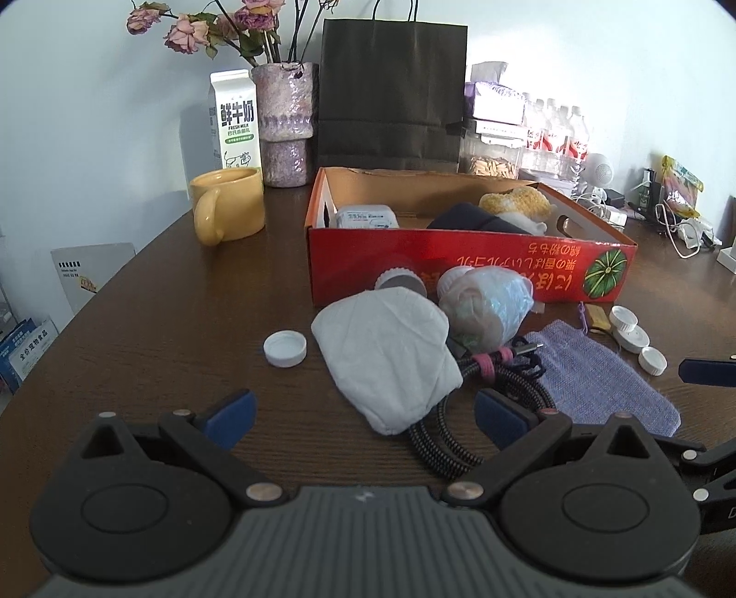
When the spot at pixel (x=375, y=415) and the spot at pixel (x=135, y=372) are compared by distance to the camera, the closer is the spot at pixel (x=375, y=415).
Between the spot at pixel (x=388, y=97) and the spot at pixel (x=137, y=360), the distance is fifty-five centimetres.
The distance from the camera to the spot at pixel (x=388, y=97) is fifty-two centimetres.
The spot at pixel (x=334, y=317) sits twenty-four centimetres from the camera.
The estimated depth of the spot at pixel (x=137, y=360) from the camera is twenty-two centimetres.
The front-to-back separation from the spot at pixel (x=336, y=312) back to the spot at pixel (x=466, y=156) is thirty-three centimetres.
